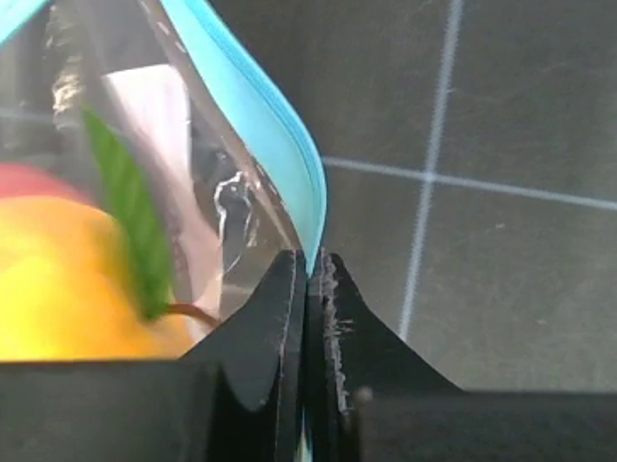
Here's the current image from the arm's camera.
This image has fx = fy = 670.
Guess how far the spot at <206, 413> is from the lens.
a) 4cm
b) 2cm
a
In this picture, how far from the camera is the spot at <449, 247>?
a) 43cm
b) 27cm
b
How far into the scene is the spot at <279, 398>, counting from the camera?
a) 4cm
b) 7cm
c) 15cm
b
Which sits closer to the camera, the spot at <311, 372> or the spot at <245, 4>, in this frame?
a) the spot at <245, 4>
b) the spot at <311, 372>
b
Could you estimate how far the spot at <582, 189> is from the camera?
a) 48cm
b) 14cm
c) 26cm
c
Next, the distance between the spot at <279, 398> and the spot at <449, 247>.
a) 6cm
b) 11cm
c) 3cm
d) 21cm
d
